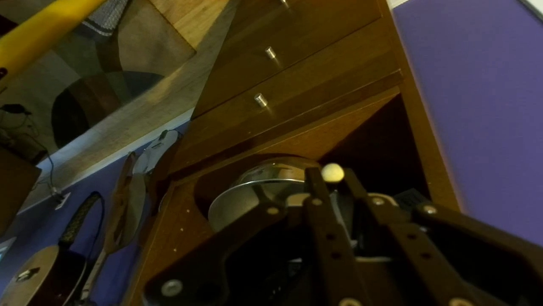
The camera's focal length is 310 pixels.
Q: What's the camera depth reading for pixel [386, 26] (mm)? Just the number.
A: 381
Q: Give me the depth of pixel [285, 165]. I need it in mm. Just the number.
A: 355
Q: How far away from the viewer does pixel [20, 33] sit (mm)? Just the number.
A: 633
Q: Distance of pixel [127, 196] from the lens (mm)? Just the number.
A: 1232
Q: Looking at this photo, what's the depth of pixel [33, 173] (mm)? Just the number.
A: 2007
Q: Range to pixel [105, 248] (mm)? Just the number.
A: 1098
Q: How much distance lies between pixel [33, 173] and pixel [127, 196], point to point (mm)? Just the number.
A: 1243
